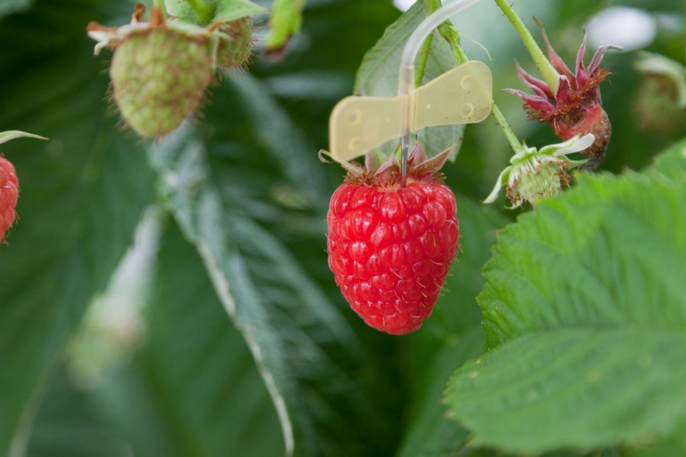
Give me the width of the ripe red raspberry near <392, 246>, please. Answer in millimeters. 22 millimeters.
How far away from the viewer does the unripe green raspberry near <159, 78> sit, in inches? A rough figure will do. 7 inches.
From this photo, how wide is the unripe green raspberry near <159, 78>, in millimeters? 16 millimeters.
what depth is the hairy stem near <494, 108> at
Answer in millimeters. 201 millimeters.
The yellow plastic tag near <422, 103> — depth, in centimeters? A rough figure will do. 19 centimeters.
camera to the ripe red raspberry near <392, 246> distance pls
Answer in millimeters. 206 millimeters.
